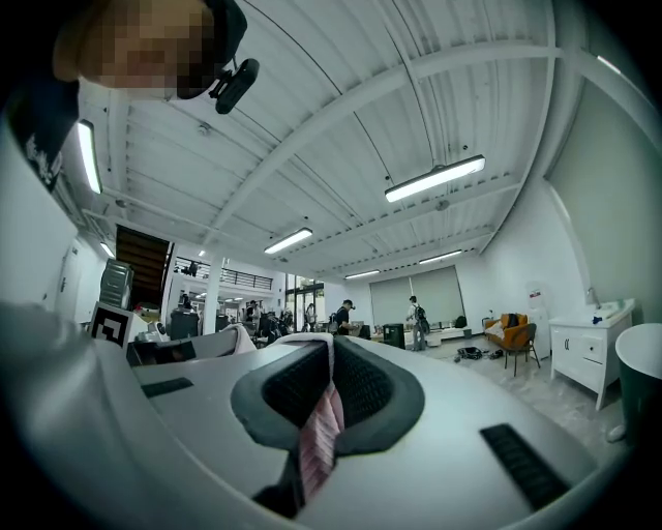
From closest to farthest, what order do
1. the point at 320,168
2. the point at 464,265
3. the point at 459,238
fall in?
the point at 320,168 → the point at 459,238 → the point at 464,265

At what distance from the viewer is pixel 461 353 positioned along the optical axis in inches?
102.61

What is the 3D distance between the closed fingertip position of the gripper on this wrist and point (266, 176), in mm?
1827

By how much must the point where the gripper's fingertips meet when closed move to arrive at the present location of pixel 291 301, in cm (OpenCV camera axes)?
(-130.2, 129.1, 457.0)

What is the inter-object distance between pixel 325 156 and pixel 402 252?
11.006ft

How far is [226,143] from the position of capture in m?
1.219

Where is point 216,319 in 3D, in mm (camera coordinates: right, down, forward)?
(-2575, 1346, 2868)

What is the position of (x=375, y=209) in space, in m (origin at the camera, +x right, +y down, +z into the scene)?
(0.696, -0.799, 2.454)

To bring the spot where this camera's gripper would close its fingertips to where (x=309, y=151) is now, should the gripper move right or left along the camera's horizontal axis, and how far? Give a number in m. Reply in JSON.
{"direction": "left", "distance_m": 0.243}

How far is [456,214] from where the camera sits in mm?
2559

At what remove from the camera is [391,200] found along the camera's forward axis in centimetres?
173.5

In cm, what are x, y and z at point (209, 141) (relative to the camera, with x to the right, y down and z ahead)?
(-128.6, -121.6, 114.1)

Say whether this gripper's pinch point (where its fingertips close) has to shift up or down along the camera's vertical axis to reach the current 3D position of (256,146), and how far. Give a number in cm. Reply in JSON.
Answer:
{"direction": "up", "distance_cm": 122.1}

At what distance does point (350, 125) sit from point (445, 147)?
1.115 metres

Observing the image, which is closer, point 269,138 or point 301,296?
point 269,138

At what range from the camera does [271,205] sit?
223.7 cm

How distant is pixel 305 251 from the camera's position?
12.077 feet

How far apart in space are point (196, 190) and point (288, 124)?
1673mm

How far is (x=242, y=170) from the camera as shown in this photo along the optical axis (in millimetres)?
1590

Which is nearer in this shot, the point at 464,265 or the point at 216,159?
the point at 216,159

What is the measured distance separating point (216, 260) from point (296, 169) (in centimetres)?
280.3

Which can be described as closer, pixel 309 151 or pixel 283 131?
pixel 283 131

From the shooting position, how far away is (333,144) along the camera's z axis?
1.405 meters

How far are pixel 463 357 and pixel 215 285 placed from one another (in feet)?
18.423

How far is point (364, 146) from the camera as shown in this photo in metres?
1.425

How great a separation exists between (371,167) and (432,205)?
1217 millimetres

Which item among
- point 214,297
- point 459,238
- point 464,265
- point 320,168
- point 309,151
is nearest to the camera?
point 309,151
